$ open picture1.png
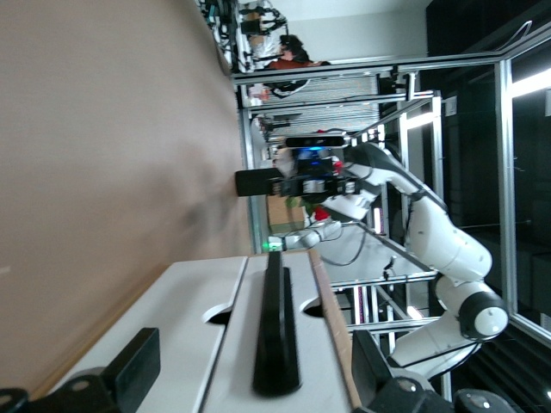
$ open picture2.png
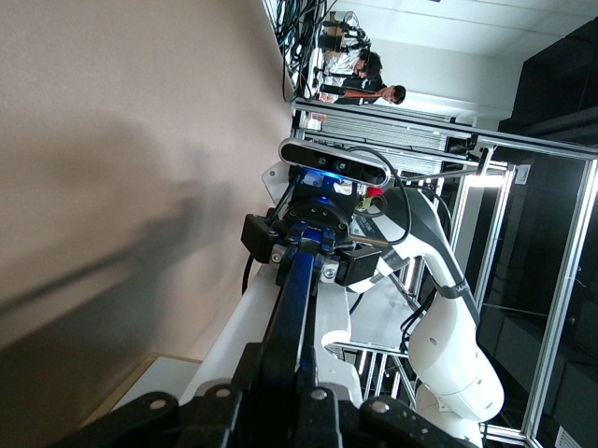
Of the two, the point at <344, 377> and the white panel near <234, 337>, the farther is the white panel near <234, 337>.
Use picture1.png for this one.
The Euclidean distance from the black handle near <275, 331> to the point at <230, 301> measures 117 mm.
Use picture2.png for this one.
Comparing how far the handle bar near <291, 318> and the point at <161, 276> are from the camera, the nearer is the handle bar near <291, 318>.
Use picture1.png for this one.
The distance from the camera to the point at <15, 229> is 205 mm.
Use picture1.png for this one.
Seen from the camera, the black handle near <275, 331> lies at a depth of 200 mm.
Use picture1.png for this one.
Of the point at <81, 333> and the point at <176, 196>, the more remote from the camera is the point at <176, 196>.
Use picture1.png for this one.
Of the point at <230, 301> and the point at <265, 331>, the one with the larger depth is the point at <230, 301>.
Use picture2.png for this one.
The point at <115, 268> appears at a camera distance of 313 mm.
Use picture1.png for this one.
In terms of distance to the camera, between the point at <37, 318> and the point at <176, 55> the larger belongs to the point at <176, 55>.
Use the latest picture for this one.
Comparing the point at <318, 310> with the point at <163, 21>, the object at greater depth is the point at <163, 21>.
